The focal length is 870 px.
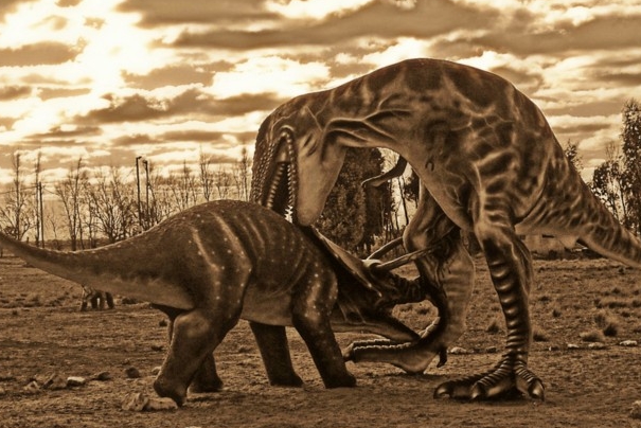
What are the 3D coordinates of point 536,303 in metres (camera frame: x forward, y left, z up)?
(20.07, -5.05, -2.09)

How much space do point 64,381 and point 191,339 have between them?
2.59m

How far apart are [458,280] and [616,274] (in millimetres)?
21157

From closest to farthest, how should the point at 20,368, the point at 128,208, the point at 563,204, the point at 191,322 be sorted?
the point at 191,322 → the point at 563,204 → the point at 20,368 → the point at 128,208

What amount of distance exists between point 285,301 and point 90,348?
620 cm

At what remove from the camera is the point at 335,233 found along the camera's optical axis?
3697cm

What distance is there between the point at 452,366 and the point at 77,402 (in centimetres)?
422

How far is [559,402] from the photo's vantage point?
7297 mm

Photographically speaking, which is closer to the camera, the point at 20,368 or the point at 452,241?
the point at 452,241

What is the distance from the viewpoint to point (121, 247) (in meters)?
7.24

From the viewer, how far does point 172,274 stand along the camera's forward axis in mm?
7139

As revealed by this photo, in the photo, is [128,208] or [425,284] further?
[128,208]

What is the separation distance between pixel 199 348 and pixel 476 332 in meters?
7.94

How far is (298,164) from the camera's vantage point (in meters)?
8.42

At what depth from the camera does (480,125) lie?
770 centimetres

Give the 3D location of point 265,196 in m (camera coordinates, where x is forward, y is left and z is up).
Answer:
(8.61, 0.54, 0.17)

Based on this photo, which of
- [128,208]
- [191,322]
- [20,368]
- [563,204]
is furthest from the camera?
[128,208]

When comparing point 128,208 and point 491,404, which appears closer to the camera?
point 491,404

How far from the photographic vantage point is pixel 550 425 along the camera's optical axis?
248 inches

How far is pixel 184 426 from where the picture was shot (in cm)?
650

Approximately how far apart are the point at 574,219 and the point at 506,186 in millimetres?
1260

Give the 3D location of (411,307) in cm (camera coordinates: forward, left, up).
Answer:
(2012, -212, -218)

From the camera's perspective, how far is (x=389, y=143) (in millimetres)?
8014
